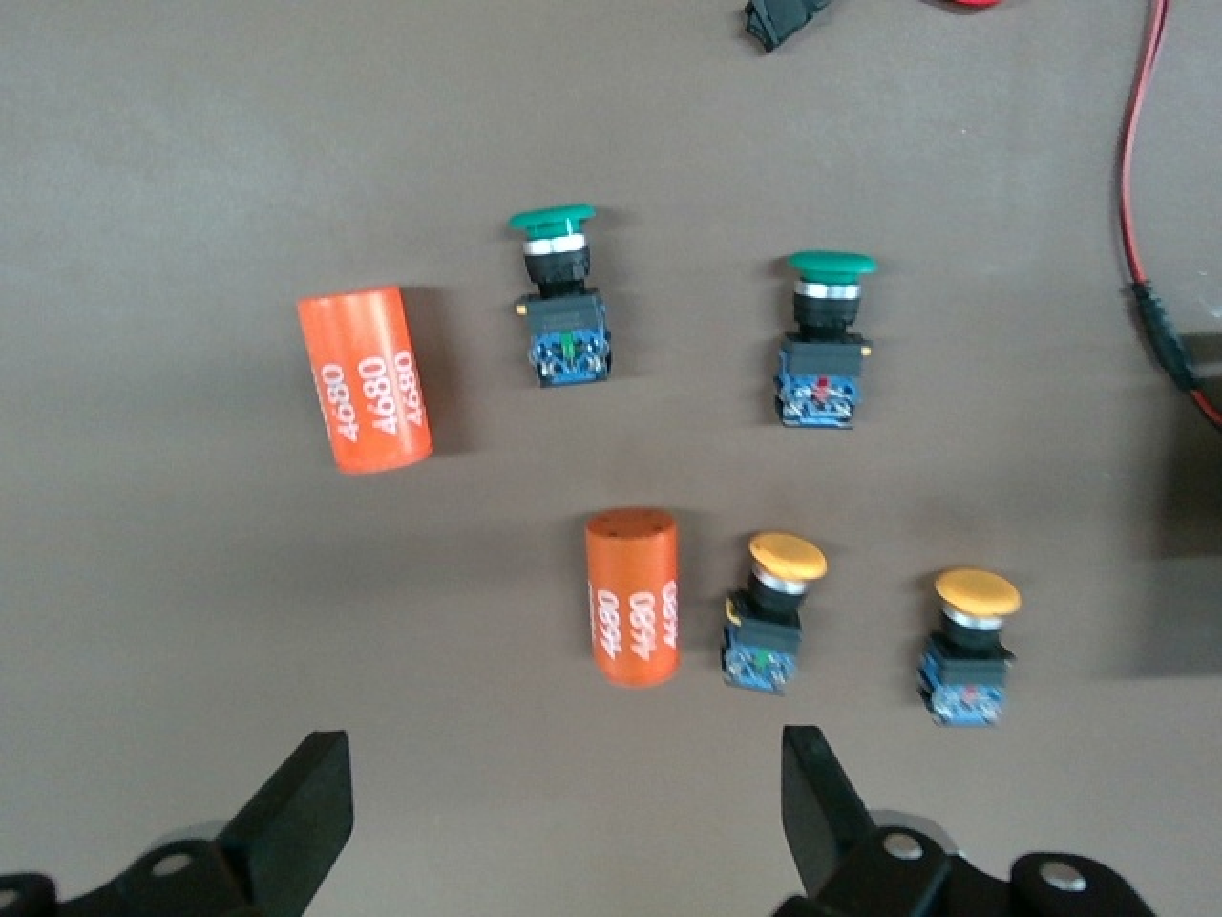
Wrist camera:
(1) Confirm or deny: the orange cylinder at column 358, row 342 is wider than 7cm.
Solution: No
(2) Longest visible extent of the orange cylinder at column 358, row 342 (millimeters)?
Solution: 80
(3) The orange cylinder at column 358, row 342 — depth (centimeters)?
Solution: 32.7
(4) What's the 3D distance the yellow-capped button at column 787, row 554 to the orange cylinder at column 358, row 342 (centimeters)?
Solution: 22.5
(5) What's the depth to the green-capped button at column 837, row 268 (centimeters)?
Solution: 31.9
